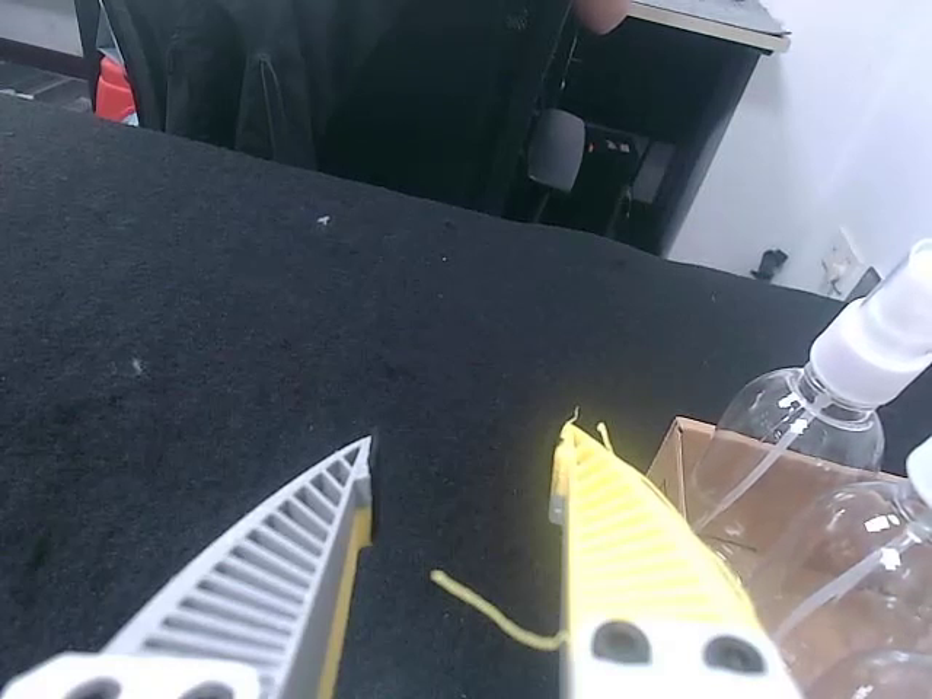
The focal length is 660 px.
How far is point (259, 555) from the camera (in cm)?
9.9
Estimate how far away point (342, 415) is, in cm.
34.9
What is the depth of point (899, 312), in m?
0.146
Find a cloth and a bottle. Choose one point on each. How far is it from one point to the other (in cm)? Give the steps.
Cloth: pixel (206, 335), depth ≈ 37.8 cm
Bottle: pixel (813, 411), depth ≈ 17.1 cm
Offset across the image ≈ 23.3 cm
Depth offset = 37.8 - 17.1 = 20.7 cm
Distance = √(offset across the image² + depth offset²) = √(23.3² + 20.7²) = 31.2 cm
